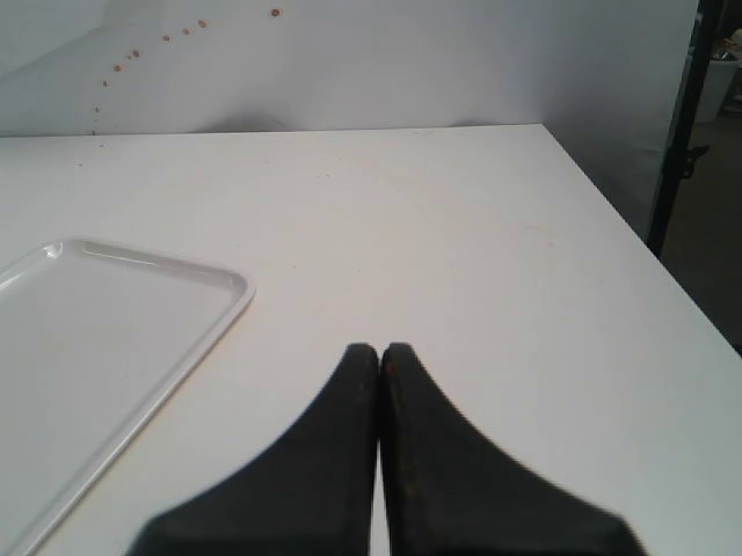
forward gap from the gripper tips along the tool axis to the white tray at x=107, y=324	26.4 centimetres
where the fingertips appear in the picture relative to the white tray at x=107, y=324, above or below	below
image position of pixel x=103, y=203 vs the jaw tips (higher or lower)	higher
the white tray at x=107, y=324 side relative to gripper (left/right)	left
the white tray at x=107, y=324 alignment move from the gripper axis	left by 18.3 centimetres, then down by 11.5 centimetres
